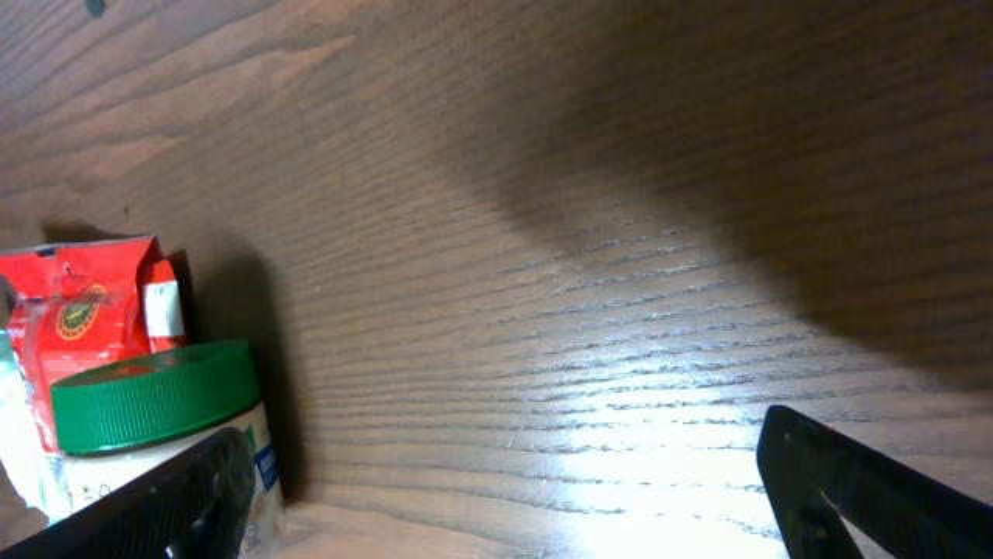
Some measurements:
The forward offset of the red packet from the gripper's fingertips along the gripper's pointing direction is 5 inches.
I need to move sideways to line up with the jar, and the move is 5 inches to the left.
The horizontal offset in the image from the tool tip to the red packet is 7 inches to the left.
